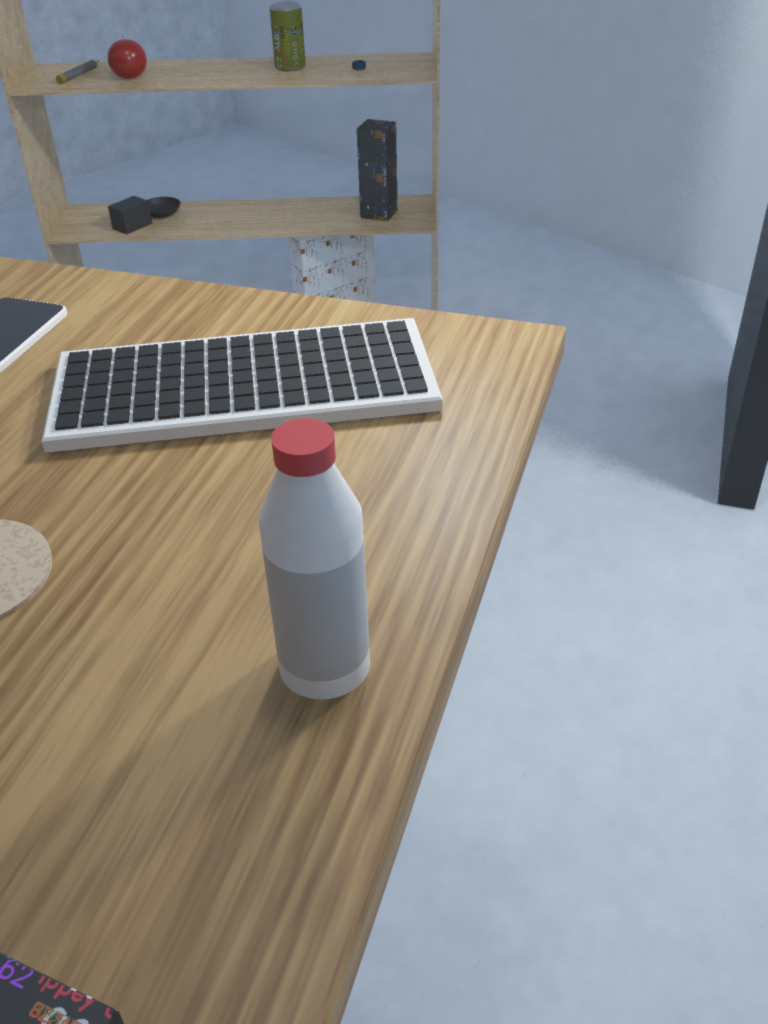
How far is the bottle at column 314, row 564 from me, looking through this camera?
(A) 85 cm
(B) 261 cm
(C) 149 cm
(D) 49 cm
(D) 49 cm
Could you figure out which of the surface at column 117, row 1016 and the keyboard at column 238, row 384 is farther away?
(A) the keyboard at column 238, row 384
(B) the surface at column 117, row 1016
(A) the keyboard at column 238, row 384
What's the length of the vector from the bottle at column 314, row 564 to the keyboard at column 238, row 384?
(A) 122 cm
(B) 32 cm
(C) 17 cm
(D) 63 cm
(B) 32 cm
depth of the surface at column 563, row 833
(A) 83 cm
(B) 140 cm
(B) 140 cm
